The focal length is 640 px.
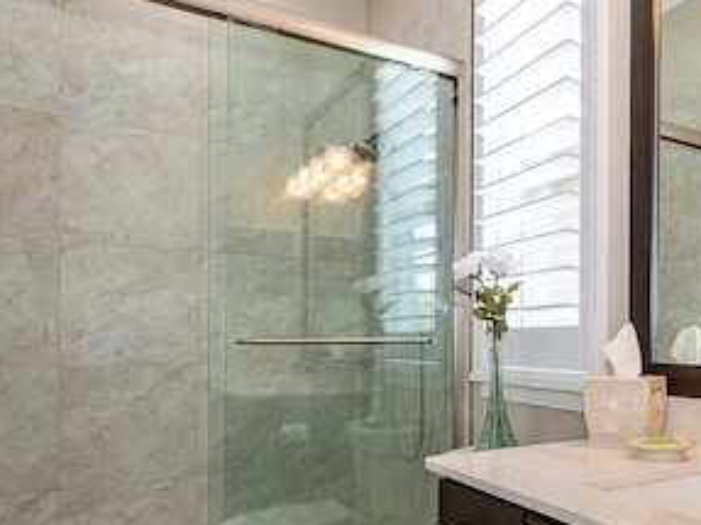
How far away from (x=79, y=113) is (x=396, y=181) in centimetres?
129

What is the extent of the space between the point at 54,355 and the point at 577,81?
7.05 feet

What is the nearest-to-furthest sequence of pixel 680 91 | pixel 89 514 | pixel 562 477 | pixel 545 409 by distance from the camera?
pixel 562 477, pixel 680 91, pixel 545 409, pixel 89 514

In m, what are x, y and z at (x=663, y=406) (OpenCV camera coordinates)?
(0.67, 0.31, 1.23)

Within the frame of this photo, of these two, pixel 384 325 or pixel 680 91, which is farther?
pixel 384 325

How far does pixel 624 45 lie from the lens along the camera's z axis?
4.93 feet

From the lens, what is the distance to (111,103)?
9.51 ft

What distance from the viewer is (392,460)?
224cm

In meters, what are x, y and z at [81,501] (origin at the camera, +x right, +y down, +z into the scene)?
(-0.97, 0.93, 2.69)

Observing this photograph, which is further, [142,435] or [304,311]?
[142,435]

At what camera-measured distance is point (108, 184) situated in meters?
2.86

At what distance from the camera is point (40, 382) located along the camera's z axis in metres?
2.71

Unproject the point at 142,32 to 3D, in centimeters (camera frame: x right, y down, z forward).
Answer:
(-74, -87, 296)

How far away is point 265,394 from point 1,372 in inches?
41.8

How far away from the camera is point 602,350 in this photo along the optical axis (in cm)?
145

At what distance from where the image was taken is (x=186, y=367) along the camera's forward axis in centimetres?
285

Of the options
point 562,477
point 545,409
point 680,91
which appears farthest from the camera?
point 545,409

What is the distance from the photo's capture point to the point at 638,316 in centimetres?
140

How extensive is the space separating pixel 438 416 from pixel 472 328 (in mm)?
338

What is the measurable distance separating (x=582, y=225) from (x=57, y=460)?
217 centimetres

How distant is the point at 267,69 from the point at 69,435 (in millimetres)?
1563

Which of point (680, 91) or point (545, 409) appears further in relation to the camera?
point (545, 409)

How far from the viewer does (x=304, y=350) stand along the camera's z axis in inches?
87.7
